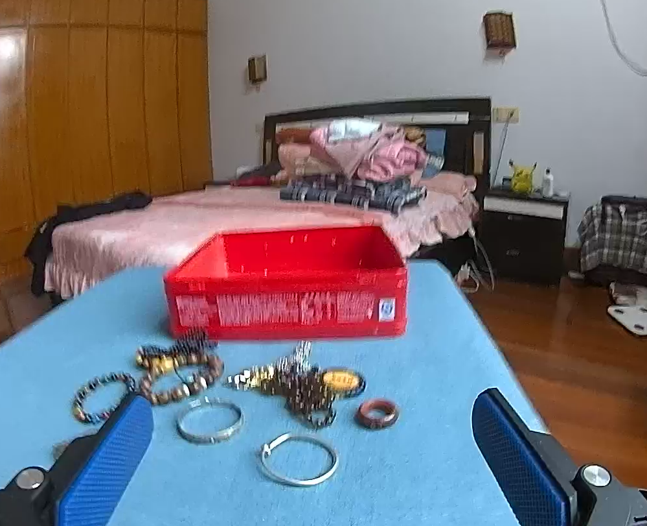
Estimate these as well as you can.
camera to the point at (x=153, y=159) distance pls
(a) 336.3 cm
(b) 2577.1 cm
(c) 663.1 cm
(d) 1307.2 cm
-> a
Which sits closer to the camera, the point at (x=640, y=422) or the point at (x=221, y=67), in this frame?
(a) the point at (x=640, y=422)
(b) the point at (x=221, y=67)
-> a
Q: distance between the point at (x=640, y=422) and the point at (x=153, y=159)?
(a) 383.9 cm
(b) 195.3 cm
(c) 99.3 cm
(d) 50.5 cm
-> a
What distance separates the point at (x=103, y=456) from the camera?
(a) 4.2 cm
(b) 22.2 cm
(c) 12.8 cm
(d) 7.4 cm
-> d
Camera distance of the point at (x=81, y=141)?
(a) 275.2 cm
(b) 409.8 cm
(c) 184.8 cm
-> a
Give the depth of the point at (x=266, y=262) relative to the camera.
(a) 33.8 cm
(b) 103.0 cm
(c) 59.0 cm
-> c
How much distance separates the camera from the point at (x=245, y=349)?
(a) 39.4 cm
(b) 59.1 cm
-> a
